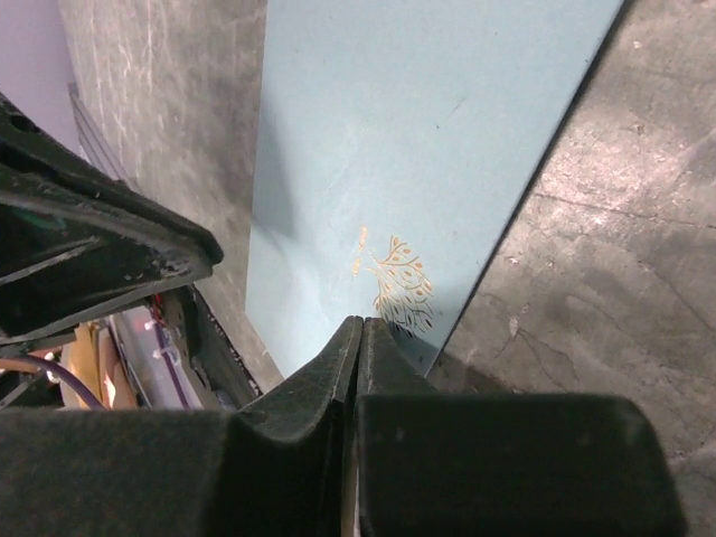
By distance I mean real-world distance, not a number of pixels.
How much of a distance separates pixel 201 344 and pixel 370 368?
294 mm

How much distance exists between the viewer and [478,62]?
0.313ft

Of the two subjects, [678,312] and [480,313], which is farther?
[480,313]

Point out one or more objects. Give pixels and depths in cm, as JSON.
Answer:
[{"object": "gold leaf motif", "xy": [395, 285], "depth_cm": 14.0}]

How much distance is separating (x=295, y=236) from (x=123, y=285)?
2.55 inches

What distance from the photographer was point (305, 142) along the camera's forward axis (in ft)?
0.528

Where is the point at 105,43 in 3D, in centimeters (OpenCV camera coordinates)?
(-19.1, -17.1, 37.5)

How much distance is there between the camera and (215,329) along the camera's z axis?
1.079 feet

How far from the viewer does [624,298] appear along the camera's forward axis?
0.275 ft

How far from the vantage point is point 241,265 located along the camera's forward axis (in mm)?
252

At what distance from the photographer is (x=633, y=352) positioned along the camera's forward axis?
0.279 ft

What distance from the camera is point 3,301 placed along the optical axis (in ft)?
0.590

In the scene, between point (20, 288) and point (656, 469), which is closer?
point (656, 469)

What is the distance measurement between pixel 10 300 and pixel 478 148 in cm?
17.5

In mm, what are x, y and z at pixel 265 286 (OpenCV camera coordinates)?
(-42, 8, 226)

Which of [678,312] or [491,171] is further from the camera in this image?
[491,171]

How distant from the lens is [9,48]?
523mm

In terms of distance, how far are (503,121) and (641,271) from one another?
38 millimetres
